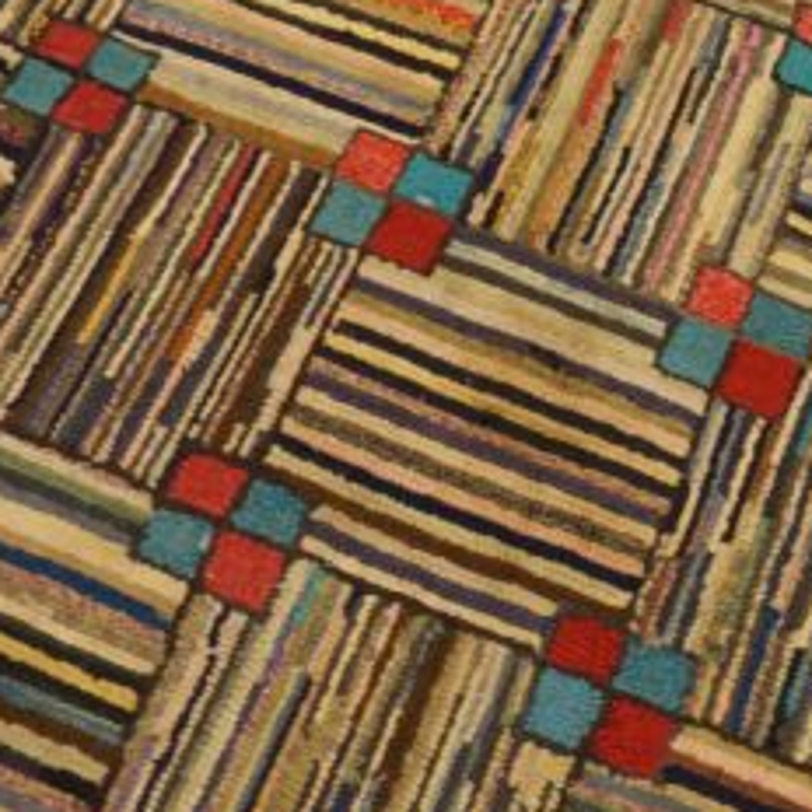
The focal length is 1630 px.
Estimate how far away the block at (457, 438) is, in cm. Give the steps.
Edges: (305, 360), (672, 512)
Actual size ≈ 26.6 cm
Size in the image = sqrt((672 - 305)^2 + (512 - 360)^2) = 397 px
Depth = focal length * actual size / size in the image = 1630 * 26.6 / 397 = 109.2 cm
